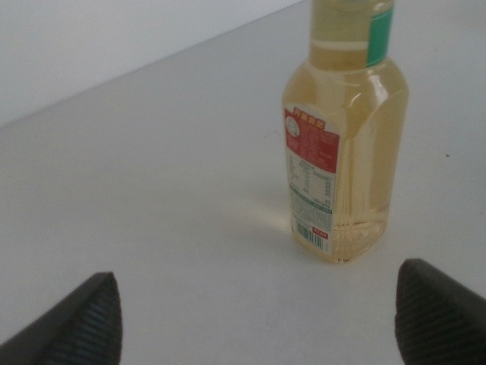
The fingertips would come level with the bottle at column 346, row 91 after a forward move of 14 cm.
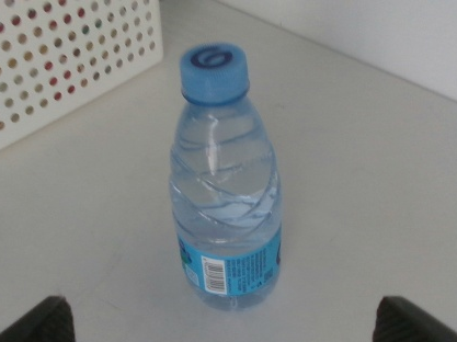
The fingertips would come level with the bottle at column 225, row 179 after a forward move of 14 cm.
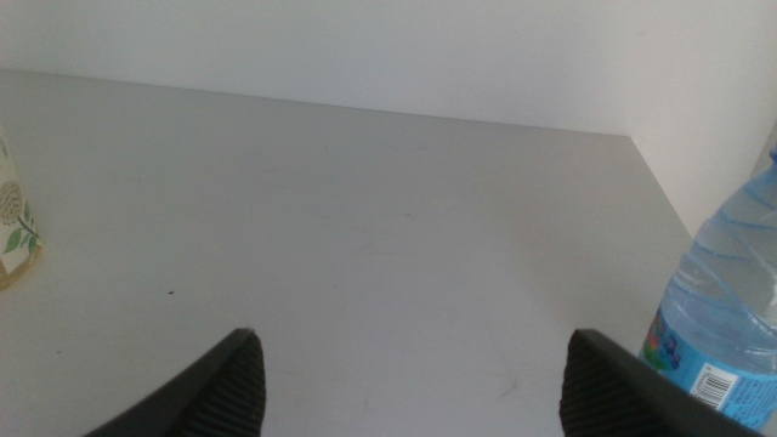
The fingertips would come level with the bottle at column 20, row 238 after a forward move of 22 cm.
